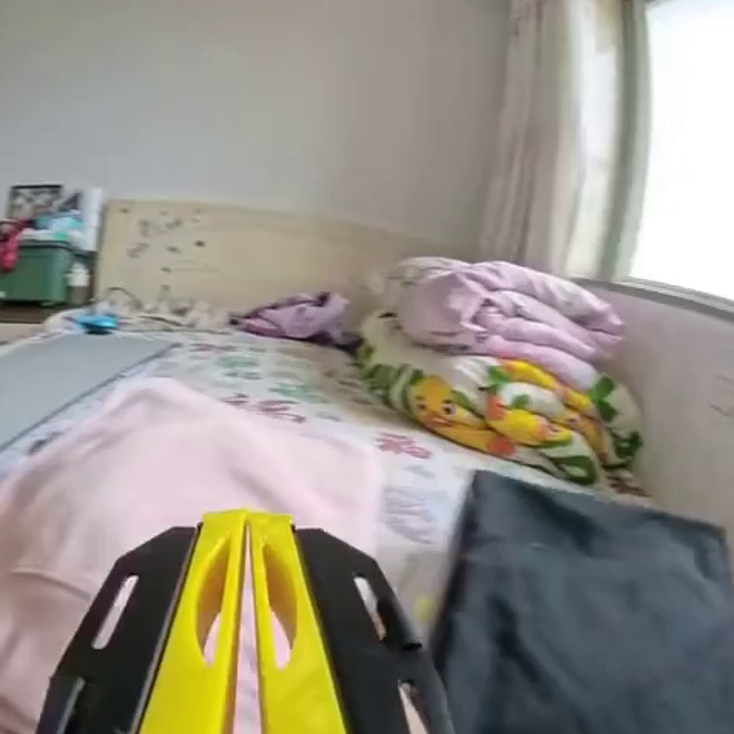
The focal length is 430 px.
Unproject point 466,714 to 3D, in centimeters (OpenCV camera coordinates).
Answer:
(10.6, 27.9, 28.8)

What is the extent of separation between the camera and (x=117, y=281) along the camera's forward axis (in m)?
3.205

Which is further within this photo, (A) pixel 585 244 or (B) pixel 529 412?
(A) pixel 585 244

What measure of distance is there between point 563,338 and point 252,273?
8.122 ft

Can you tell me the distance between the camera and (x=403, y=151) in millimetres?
3574

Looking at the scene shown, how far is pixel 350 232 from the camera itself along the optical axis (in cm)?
362.3

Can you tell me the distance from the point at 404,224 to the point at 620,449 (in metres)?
2.521

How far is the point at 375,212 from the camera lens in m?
3.644

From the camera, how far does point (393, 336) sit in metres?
2.369

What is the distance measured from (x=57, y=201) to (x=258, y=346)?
95.16 inches

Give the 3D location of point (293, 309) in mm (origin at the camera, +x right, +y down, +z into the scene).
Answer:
(-516, -432, 3219)

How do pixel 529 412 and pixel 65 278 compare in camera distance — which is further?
pixel 65 278

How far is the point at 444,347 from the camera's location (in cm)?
174.3

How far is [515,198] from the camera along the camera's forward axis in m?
2.976

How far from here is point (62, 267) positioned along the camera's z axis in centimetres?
285.1

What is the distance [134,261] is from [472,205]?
277.6 cm

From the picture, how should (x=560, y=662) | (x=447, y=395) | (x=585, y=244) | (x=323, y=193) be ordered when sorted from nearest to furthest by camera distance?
(x=560, y=662) → (x=447, y=395) → (x=585, y=244) → (x=323, y=193)

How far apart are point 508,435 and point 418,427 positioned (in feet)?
1.091

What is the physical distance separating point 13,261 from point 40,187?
0.866 metres

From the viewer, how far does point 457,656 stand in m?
0.351

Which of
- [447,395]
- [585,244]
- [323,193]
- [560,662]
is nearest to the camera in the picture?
[560,662]

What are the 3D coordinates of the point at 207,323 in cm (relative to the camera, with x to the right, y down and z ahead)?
(-105.4, -33.9, 287.2)

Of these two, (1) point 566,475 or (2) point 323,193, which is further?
(2) point 323,193
